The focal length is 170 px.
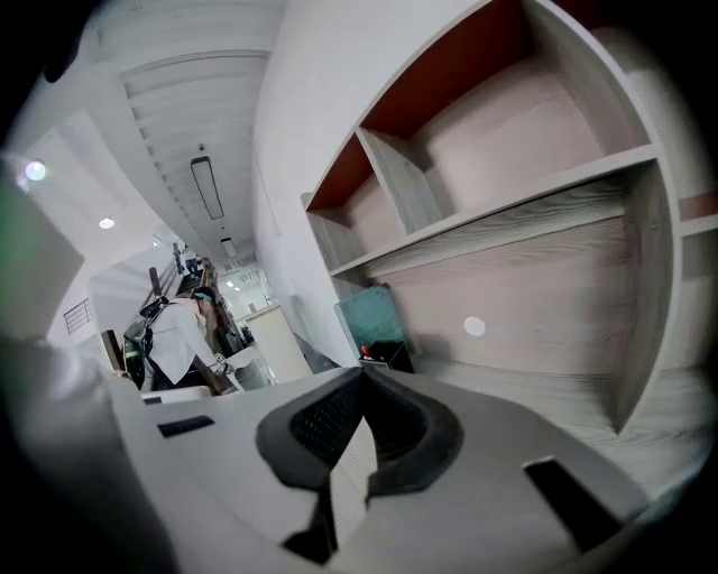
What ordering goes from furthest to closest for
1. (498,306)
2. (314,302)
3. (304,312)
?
1. (304,312)
2. (314,302)
3. (498,306)

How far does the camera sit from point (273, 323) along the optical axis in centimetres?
116.5

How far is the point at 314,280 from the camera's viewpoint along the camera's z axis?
101.8 cm

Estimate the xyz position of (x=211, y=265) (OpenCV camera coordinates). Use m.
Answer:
(-3.692, -0.526, 3.314)

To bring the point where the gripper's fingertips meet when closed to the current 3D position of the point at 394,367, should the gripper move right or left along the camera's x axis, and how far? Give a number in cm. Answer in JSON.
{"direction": "right", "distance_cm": 7.6}

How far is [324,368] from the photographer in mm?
1545

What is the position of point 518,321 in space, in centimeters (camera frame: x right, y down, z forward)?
(29.3, 6.5, 24.8)

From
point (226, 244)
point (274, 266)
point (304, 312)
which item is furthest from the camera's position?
point (226, 244)

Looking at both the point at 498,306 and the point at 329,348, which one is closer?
the point at 498,306

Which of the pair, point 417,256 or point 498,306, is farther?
point 417,256

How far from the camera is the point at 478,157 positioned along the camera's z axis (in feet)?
0.683

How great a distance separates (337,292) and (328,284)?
382 millimetres

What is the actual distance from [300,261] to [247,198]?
7.444 feet

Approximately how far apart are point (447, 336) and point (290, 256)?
126.0 cm

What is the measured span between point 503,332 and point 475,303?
0.085m

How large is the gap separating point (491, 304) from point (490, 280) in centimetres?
4.9

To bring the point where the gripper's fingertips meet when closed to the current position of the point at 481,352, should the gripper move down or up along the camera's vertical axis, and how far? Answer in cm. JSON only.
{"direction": "down", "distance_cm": 10.0}

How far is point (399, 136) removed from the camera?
26.5 cm

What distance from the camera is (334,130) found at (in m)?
0.420

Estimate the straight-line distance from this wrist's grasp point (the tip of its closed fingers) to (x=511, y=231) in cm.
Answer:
29.6

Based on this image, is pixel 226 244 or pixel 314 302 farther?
pixel 226 244

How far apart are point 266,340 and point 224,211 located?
8.564 ft

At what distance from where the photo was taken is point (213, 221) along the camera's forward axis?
2337 mm

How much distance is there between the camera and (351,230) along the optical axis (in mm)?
545

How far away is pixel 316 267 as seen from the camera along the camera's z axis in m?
0.912

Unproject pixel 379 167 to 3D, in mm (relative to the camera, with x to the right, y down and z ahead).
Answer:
(26, -180, 224)

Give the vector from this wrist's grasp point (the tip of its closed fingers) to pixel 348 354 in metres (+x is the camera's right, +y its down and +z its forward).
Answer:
(-0.085, 0.381, 0.924)
